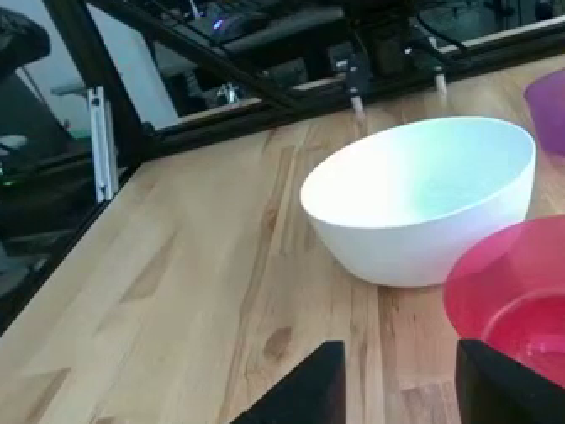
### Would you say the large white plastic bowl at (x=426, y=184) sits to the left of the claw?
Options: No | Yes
No

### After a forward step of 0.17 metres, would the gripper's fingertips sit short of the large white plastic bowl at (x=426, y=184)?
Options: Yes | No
Yes

